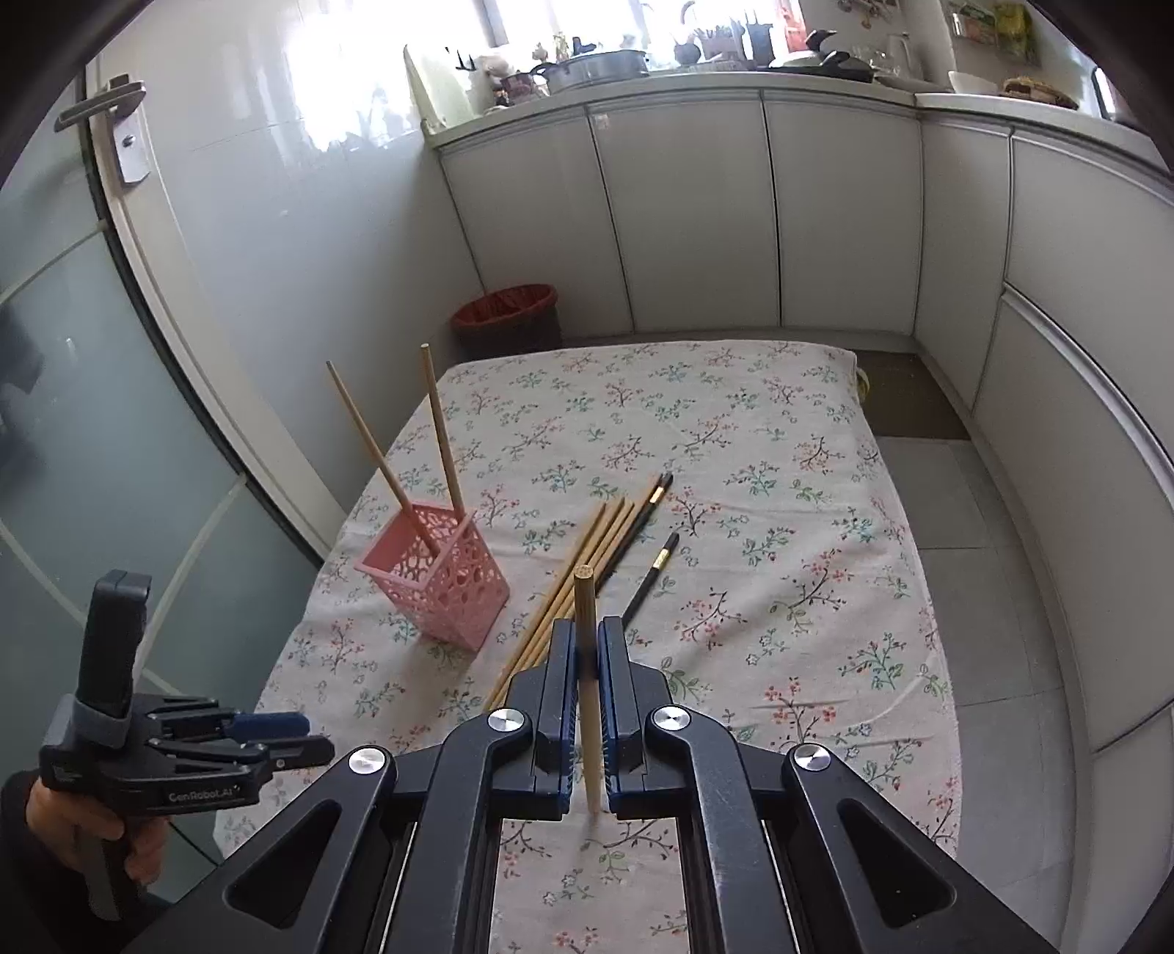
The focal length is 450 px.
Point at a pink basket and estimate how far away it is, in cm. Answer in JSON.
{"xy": [454, 594], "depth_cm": 32.1}
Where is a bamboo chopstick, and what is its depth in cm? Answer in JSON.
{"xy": [577, 551], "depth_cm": 39.9}
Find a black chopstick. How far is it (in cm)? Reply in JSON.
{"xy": [670, 544], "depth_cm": 38.5}
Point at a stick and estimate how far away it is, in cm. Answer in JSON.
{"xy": [365, 432], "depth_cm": 31.5}
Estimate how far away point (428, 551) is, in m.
0.38
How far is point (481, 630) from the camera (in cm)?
35.7
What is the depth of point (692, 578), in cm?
36.1
